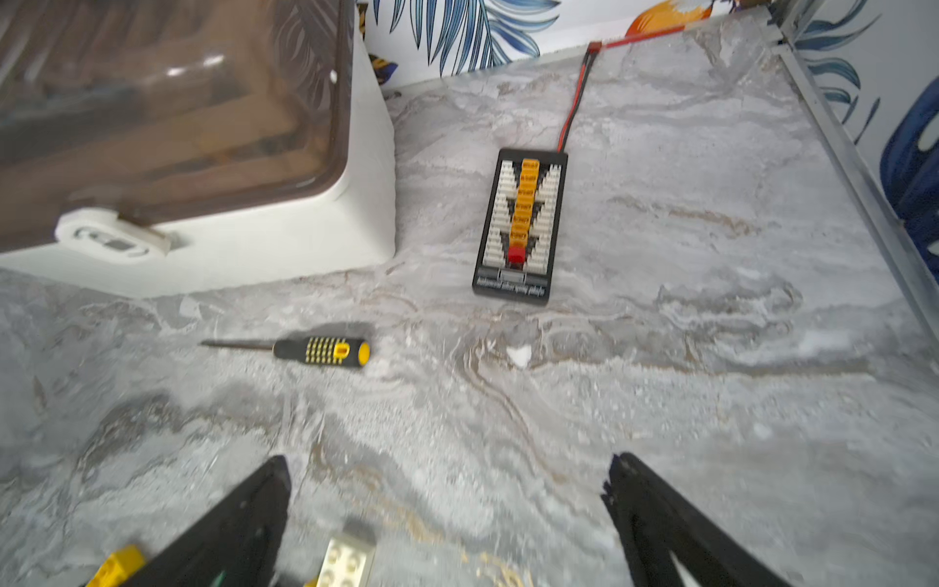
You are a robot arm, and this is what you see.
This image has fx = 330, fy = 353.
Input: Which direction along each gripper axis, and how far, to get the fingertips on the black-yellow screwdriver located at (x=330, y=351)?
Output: left by 11.1 cm / down by 8.7 cm / forward by 16.9 cm
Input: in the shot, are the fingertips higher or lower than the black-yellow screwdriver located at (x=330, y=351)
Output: lower
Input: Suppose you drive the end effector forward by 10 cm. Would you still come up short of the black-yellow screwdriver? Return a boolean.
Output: true
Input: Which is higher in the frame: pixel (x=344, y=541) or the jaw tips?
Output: the jaw tips
